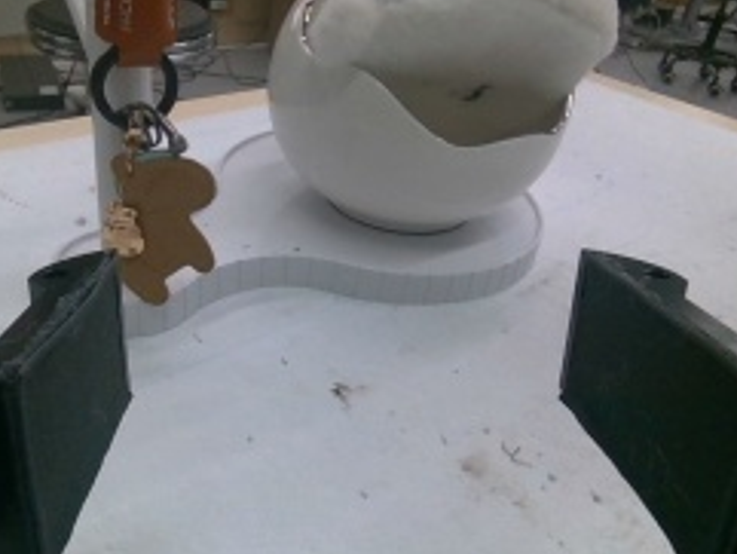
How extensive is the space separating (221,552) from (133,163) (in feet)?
0.41

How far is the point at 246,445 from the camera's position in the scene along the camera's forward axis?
0.21 metres

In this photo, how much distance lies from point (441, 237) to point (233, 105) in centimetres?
22.1

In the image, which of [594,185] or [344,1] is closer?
[344,1]

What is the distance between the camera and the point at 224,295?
0.887 feet

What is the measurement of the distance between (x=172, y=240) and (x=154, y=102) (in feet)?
0.16

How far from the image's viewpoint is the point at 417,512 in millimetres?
199

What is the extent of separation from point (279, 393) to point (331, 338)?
0.04 metres

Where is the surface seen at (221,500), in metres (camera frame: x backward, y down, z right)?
(-0.188, 0.065, -0.043)

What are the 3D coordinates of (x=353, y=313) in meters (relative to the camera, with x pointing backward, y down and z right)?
(-0.278, 0.015, -0.007)

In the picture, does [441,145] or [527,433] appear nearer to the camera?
[527,433]

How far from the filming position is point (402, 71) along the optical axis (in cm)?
26.1

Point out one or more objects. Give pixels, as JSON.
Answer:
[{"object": "keyring", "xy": [154, 203]}, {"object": "bowl", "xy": [420, 117]}]

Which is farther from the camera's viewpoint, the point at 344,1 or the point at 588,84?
the point at 588,84

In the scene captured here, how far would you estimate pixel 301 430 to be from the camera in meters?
0.22

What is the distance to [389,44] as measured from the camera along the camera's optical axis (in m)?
0.25

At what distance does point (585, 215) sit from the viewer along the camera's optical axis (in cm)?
39.8

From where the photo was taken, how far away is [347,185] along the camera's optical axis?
0.29 m
